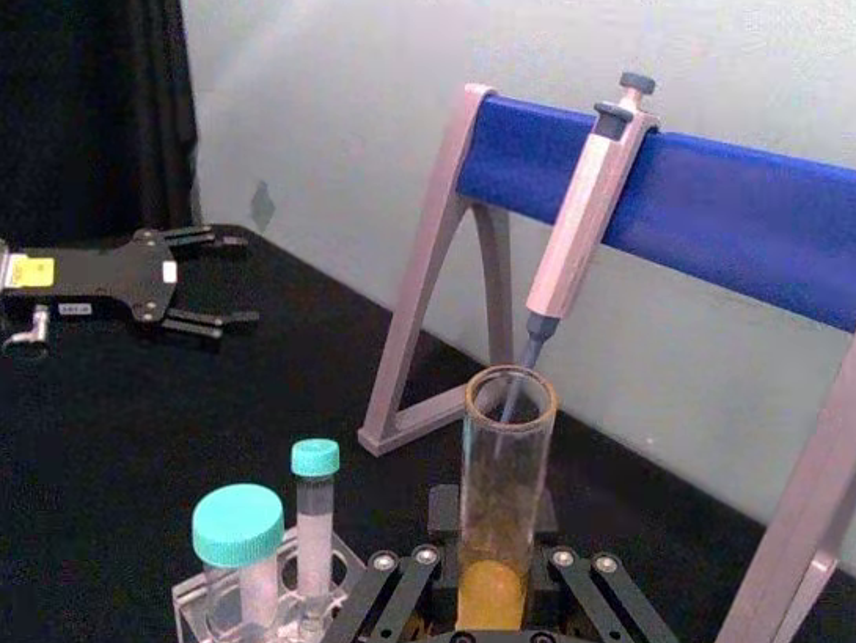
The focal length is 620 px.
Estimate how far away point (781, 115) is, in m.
0.385
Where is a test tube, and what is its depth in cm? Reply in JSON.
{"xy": [239, 519], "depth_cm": 23.9}
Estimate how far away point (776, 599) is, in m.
0.285
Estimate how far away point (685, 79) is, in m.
0.421
